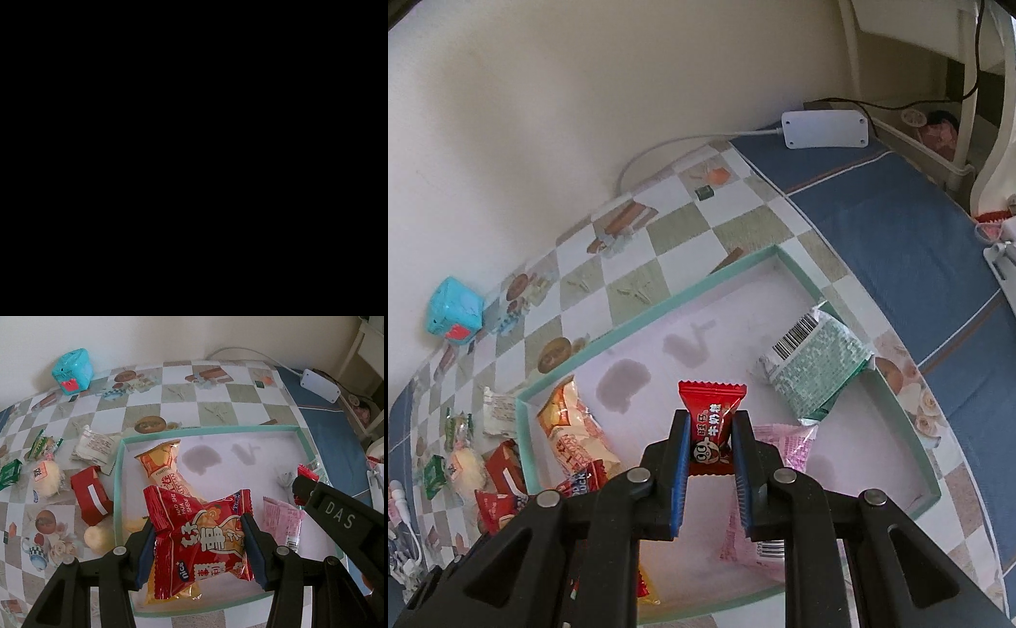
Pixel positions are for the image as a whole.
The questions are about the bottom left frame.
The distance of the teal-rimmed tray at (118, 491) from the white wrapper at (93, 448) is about 9.2 centimetres.
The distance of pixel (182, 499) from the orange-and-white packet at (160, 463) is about 10.7 centimetres.
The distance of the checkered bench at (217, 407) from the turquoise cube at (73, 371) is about 31.7 centimetres.
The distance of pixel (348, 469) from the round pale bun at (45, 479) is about 54.6 centimetres.
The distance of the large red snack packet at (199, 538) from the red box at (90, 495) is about 17.6 centimetres.
